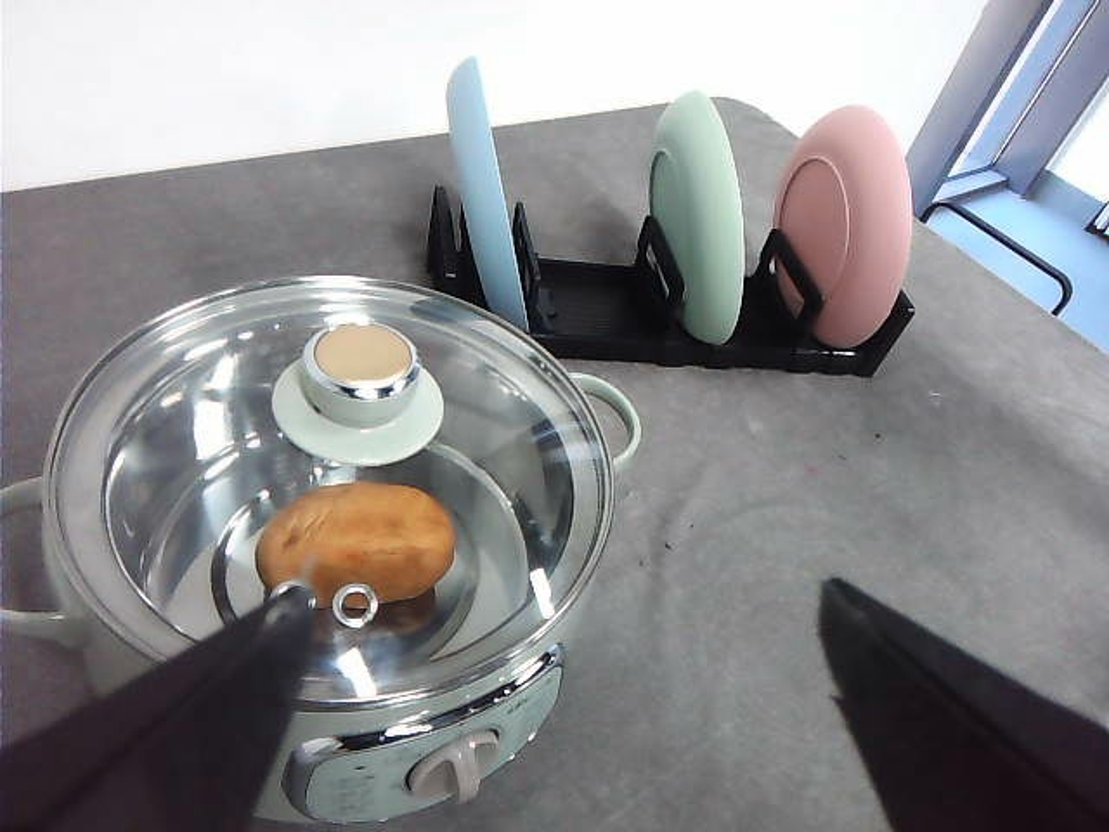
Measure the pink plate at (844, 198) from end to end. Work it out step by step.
Real size ≈ 17.8 cm
Edge pixels: (814, 123), (885, 319)
Size in the image = √((885 − 814)² + (319 − 123)²) = 208 px
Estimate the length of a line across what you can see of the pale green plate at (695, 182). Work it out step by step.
Real size ≈ 19.7 cm
Edge pixels: (680, 97), (715, 344)
Size in the image = √((715 − 680)² + (344 − 97)²) = 249 px
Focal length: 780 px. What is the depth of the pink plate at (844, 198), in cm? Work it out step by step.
Distance = focal length × real size ÷ size in the image = 780 × 17.8 ÷ 208 = 66.8 cm
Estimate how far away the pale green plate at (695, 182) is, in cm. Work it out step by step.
Distance = focal length × real size ÷ size in the image = 780 × 19.7 ÷ 249 = 61.7 cm
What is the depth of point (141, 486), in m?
0.360
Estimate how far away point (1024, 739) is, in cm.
8.0
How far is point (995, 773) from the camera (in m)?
0.082
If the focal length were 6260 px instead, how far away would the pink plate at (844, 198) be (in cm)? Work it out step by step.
Distance = focal length × real size ÷ size in the image = 6260 × 17.8 ÷ 208 = 535.7 cm
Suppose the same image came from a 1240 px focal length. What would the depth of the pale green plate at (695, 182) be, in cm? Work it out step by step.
Distance = focal length × real size ÷ size in the image = 1240 × 19.7 ÷ 249 = 98.1 cm
